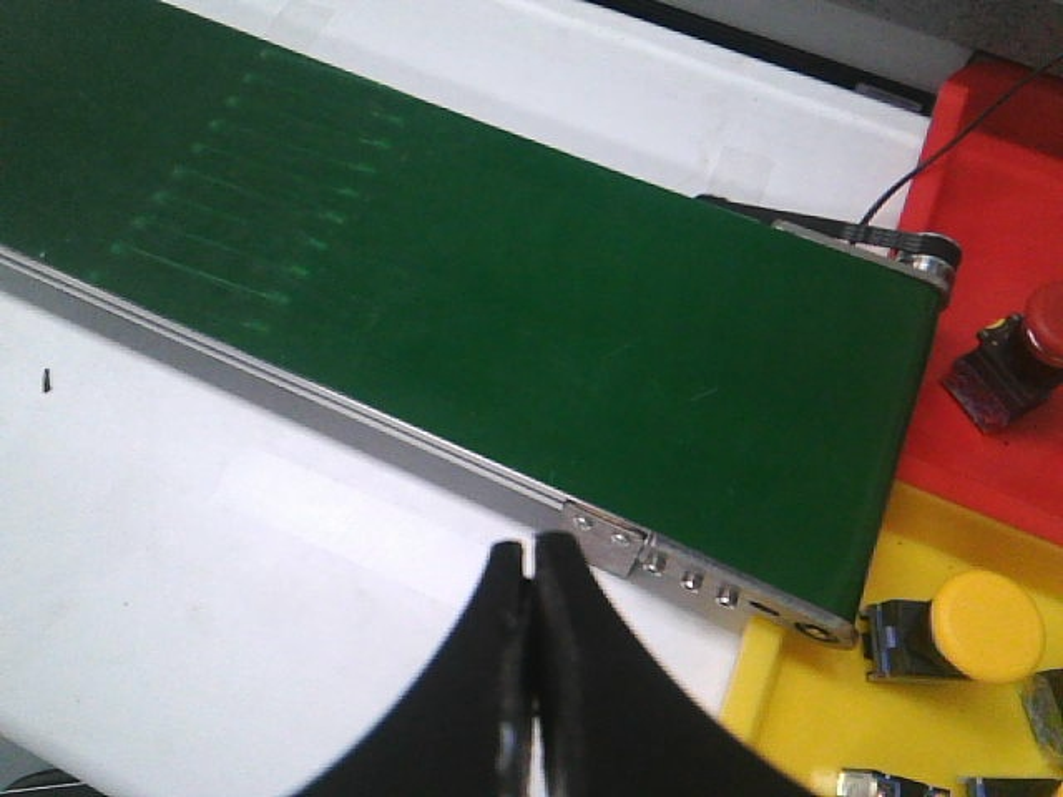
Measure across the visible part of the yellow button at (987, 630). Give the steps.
Actual size ~ 3.6 cm
Edges: (987, 572), (987, 681)
Size in pixels = 681 - 572 = 109 px
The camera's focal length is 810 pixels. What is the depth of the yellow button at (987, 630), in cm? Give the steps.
Depth = focal length * actual size / size in pixels = 810 * 3.6 / 109 = 26.8 cm
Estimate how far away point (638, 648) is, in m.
0.084
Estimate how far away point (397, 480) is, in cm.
38.3
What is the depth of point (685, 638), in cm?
35.3
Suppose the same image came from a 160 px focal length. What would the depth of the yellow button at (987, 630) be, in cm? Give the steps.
Depth = focal length * actual size / size in pixels = 160 * 3.6 / 109 = 5.3 cm
